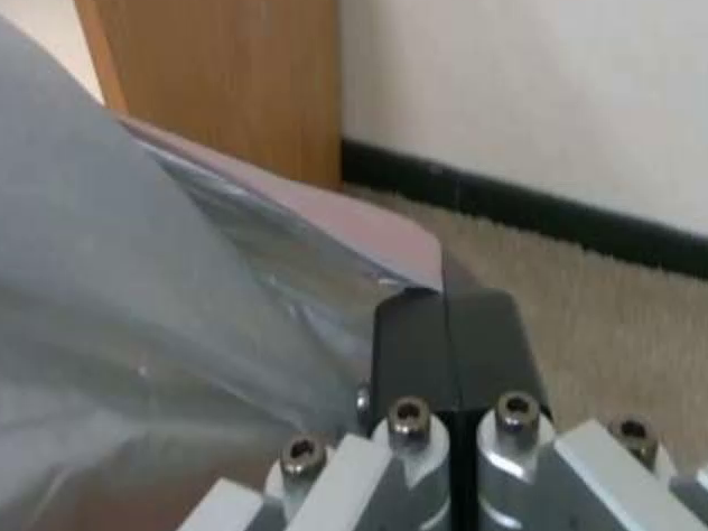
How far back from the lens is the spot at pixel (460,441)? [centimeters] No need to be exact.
10
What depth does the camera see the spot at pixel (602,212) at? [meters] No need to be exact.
0.61
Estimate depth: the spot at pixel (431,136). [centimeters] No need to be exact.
68
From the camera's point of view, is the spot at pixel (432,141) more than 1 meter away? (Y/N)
N
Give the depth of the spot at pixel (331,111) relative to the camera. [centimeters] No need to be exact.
65
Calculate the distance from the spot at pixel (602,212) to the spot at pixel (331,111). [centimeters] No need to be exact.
33
